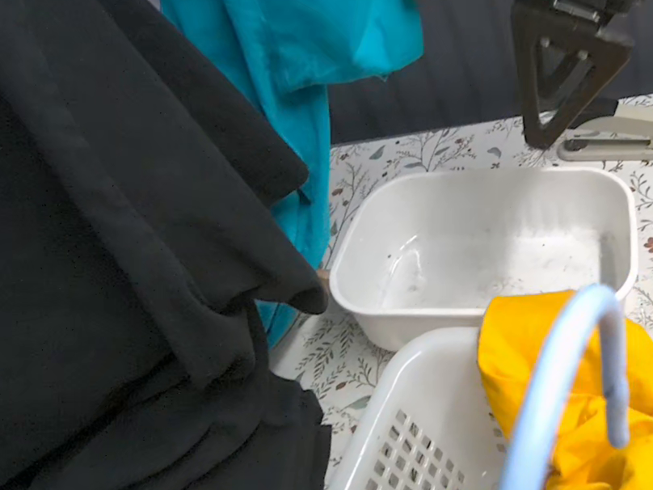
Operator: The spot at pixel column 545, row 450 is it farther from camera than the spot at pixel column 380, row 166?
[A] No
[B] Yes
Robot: [A]
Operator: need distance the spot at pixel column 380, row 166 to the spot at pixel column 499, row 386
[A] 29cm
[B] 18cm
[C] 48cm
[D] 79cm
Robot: [C]
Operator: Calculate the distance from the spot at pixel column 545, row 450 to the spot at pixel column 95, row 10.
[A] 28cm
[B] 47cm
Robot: [A]
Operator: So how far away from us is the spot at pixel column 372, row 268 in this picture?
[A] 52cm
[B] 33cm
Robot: [A]
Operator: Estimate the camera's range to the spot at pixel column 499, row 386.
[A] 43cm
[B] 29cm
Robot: [B]
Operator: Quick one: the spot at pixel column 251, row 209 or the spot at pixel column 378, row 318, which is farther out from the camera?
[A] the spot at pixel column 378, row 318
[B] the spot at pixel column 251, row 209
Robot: [A]
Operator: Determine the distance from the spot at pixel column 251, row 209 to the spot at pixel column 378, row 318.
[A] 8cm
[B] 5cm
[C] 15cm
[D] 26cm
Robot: [C]
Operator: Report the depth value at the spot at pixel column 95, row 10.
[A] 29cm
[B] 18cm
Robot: [A]
